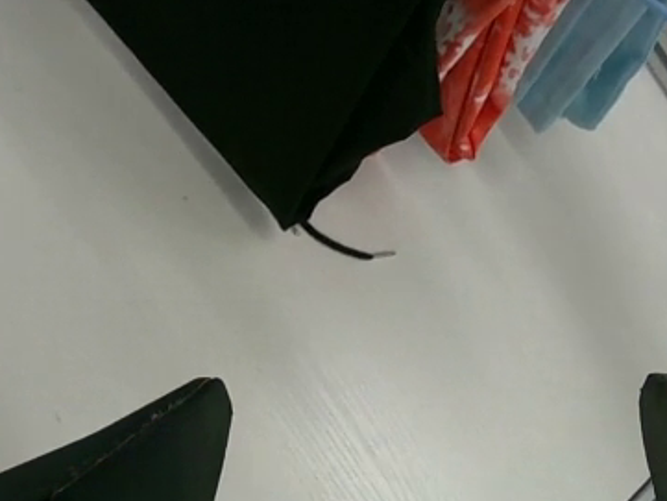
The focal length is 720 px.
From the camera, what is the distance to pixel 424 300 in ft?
1.737

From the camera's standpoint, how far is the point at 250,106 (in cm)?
41.7

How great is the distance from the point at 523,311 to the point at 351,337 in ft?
0.494

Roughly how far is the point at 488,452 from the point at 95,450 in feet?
1.444

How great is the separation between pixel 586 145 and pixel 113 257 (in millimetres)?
423

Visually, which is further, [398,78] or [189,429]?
[398,78]

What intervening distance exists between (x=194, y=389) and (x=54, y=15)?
1.420ft

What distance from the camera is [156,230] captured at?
1.563 ft

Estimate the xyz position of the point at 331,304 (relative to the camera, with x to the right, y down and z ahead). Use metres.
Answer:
(0.000, 0.037, 0.502)

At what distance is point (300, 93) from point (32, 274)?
0.633 ft

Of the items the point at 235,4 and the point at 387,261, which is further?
the point at 387,261

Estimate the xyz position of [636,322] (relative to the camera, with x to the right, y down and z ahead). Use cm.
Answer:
(26.3, 6.2, 59.7)

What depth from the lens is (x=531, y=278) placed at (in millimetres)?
572

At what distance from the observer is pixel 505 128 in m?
0.618

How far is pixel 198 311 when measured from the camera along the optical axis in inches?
18.40

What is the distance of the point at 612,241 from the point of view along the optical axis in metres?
0.620

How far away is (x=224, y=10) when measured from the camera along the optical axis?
0.391 m

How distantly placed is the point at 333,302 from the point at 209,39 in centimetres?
18.7

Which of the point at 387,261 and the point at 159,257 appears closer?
the point at 159,257

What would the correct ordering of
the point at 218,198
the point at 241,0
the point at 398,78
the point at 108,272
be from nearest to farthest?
the point at 398,78 < the point at 241,0 < the point at 108,272 < the point at 218,198

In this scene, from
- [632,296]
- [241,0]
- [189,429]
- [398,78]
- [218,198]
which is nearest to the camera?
[189,429]

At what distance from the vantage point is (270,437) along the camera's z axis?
455mm

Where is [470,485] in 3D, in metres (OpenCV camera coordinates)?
(0.096, 0.165, 0.489)
